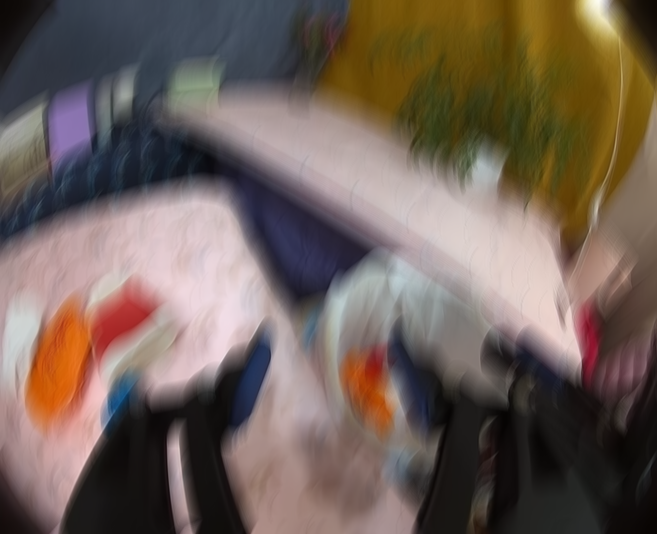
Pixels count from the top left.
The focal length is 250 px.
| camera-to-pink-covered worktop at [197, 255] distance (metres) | 0.273 |
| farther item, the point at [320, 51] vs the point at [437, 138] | point at [320, 51] |
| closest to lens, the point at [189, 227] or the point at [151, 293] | point at [151, 293] |
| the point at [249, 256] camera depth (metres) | 0.298 |
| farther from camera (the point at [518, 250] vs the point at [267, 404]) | point at [518, 250] |
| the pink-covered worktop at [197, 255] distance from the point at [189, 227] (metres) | 0.059 |
